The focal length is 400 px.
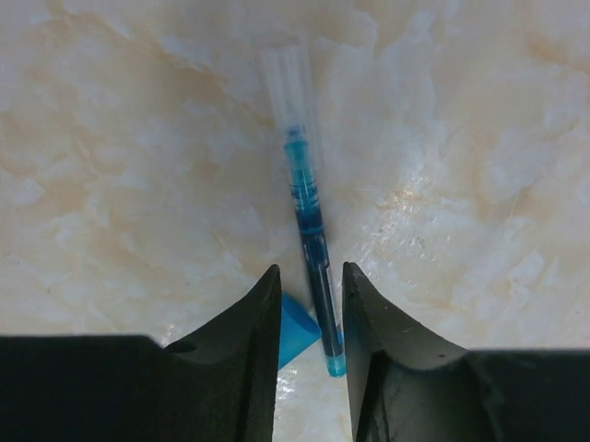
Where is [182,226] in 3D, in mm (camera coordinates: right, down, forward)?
(-43, 2, 155)

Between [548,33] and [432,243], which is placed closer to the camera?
[548,33]

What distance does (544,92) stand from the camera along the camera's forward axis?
14.2 cm

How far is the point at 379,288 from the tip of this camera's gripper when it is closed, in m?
0.04

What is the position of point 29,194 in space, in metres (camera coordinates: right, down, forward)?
(-0.095, -0.009, 0.146)

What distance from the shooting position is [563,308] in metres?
0.18

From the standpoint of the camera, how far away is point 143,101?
136mm

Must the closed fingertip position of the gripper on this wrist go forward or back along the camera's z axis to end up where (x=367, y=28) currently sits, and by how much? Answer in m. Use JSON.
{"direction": "back", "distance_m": 0.019}

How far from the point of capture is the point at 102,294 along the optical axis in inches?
6.51

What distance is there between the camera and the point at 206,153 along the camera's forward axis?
144mm

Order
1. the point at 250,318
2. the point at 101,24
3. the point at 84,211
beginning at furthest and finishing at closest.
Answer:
the point at 84,211
the point at 101,24
the point at 250,318

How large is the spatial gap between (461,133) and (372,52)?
46 mm

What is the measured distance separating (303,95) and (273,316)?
75 mm

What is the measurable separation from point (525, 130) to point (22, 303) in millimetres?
210

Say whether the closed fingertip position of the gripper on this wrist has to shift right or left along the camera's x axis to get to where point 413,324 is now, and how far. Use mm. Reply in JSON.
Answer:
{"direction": "right", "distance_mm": 19}

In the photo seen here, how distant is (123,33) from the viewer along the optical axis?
0.416ft

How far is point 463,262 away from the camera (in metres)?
0.17

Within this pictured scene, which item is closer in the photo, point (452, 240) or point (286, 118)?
point (286, 118)

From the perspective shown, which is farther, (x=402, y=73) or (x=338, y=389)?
(x=338, y=389)

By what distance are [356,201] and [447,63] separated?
59mm

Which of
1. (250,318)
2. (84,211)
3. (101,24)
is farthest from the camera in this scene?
(84,211)

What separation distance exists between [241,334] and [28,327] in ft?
0.44

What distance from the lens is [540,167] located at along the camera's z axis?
0.506 feet

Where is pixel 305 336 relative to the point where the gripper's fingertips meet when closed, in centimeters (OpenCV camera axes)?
(-0.3, 2.8, 1.6)

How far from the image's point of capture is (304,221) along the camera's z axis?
0.15m

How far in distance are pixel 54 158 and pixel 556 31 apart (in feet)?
0.59

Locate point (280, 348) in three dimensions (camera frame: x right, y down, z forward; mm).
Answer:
(-6, 53, 164)
